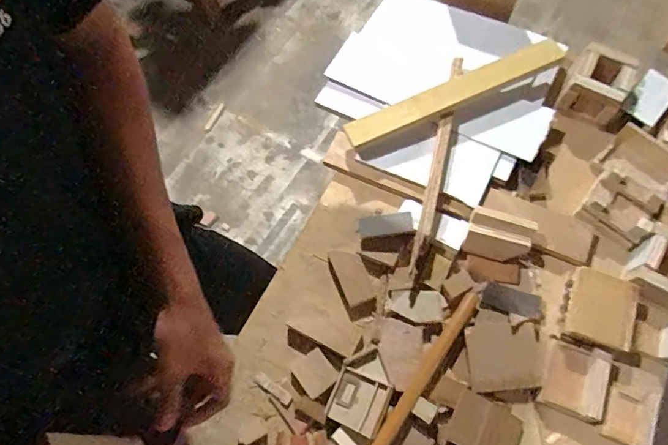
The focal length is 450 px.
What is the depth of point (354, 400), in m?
0.547
